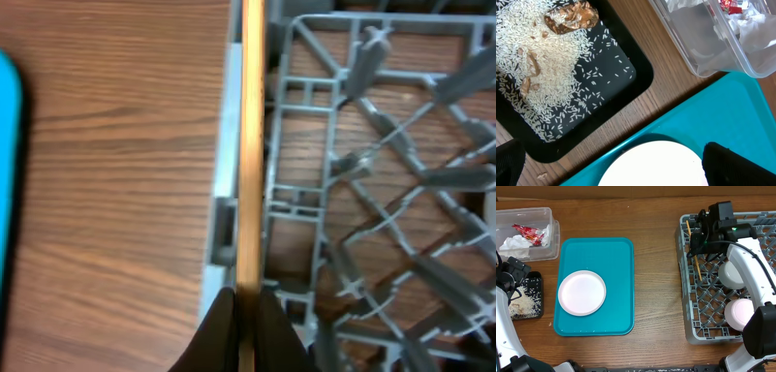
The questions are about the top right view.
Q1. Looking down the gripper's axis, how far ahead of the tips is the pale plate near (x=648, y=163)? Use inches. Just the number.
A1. 5.2

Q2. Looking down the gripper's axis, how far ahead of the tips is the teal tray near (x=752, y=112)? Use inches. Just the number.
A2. 8.0

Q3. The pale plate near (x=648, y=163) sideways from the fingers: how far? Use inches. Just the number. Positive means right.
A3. 2.1

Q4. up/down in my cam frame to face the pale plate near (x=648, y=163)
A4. down

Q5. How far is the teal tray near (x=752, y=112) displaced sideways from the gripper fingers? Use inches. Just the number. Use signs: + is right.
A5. 9.7

